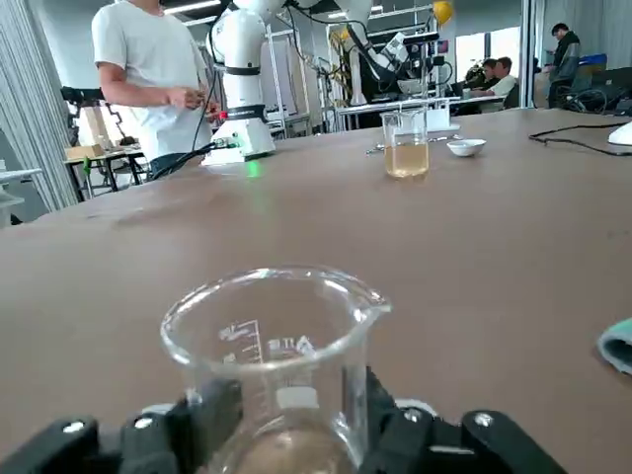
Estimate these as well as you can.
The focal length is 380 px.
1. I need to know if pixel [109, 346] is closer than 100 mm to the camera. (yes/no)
no
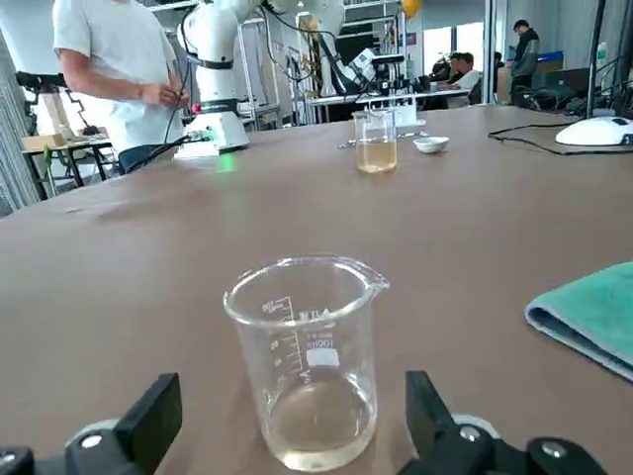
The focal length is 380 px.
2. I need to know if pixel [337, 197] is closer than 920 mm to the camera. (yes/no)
yes
